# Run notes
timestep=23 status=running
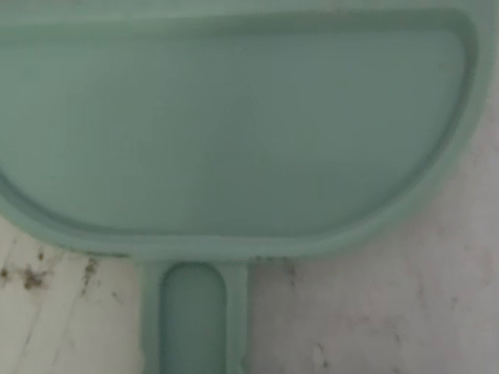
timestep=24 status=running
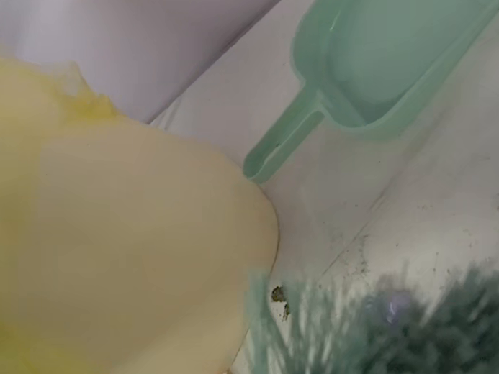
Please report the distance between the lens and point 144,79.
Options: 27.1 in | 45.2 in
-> 27.1 in
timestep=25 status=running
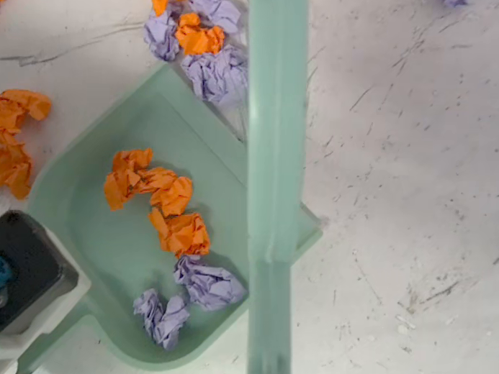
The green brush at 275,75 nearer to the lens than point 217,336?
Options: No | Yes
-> Yes
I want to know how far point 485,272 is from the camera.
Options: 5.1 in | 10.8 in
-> 10.8 in
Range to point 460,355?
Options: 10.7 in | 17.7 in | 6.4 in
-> 10.7 in
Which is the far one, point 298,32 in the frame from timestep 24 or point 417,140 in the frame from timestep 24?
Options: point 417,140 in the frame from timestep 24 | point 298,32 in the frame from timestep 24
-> point 298,32 in the frame from timestep 24
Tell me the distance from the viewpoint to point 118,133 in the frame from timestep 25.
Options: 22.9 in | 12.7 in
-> 12.7 in
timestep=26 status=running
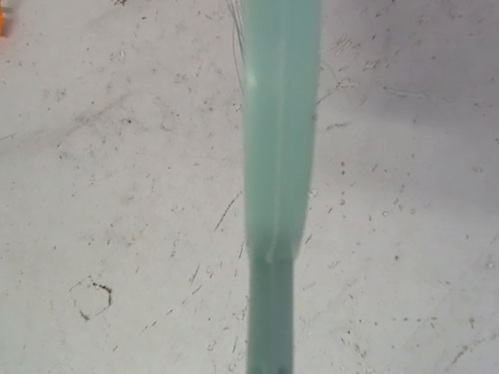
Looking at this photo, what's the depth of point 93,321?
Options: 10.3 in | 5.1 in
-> 10.3 in
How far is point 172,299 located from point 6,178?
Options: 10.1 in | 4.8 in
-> 4.8 in
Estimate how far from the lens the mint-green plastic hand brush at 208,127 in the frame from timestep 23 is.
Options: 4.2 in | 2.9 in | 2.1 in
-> 4.2 in
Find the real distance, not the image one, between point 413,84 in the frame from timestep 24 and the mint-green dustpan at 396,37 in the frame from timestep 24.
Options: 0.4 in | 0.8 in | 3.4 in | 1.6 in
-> 1.6 in
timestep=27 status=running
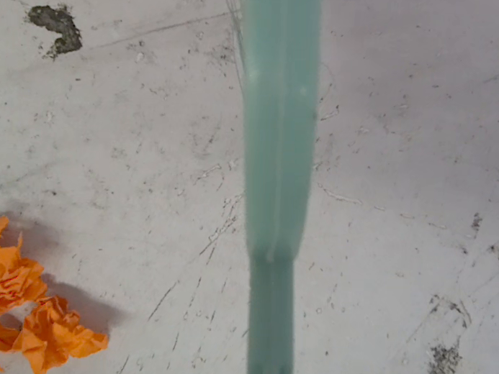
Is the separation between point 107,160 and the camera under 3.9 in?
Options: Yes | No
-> No
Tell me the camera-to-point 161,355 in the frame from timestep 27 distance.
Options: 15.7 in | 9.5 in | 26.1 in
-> 9.5 in
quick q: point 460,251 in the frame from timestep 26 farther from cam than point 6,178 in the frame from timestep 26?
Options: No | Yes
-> No
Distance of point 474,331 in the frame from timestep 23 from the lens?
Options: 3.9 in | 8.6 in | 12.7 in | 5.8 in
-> 3.9 in
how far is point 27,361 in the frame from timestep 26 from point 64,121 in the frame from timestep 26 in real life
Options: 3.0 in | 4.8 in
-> 4.8 in
